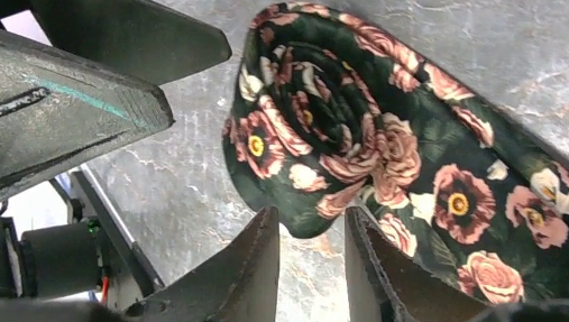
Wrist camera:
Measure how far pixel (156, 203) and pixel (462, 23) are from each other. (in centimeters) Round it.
27
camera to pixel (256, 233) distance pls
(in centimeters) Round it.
12
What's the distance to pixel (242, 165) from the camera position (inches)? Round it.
7
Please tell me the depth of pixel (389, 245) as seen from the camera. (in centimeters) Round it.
11
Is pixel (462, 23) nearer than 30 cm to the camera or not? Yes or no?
Yes
